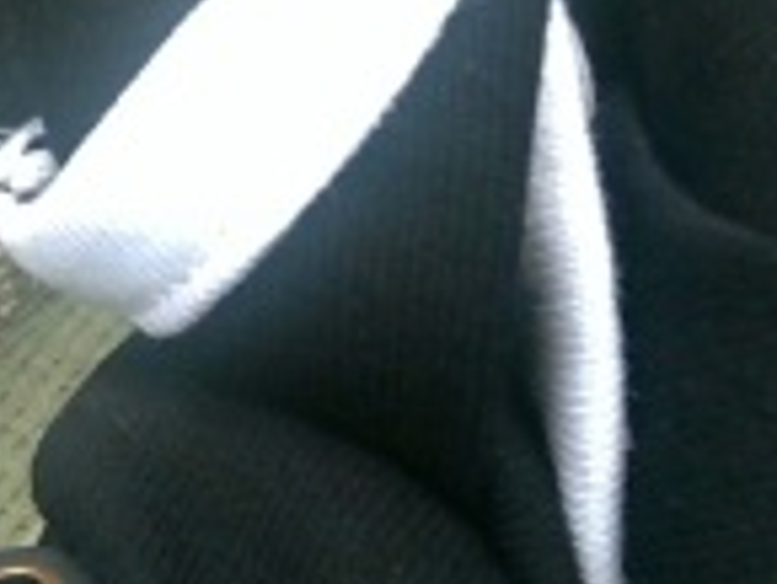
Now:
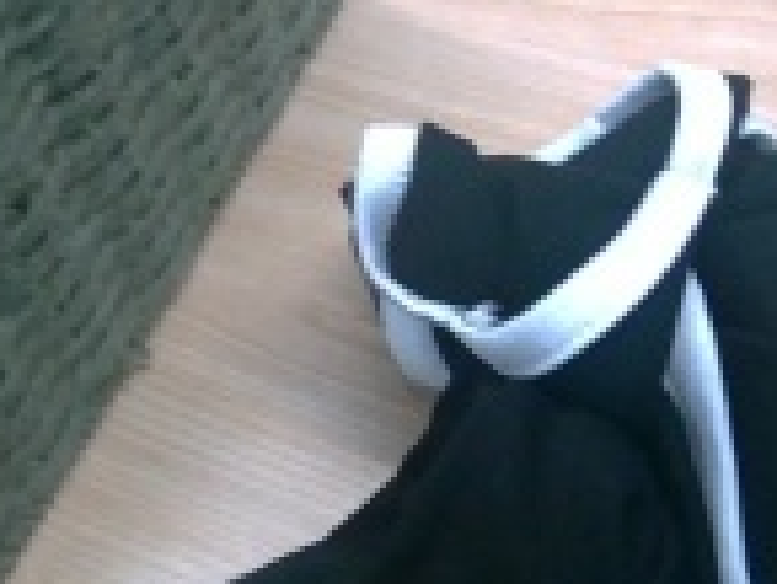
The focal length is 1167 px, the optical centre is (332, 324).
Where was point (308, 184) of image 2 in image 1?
out of view
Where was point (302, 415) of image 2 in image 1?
out of view
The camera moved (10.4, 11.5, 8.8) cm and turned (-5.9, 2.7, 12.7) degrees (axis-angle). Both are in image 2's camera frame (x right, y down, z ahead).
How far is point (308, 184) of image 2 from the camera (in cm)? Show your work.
Same point in image 1: out of view, so can't triangulate
Depth ~ 29.1 cm
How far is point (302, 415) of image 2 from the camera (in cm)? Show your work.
Same point in image 1: out of view, so can't triangulate
Depth ~ 25.7 cm
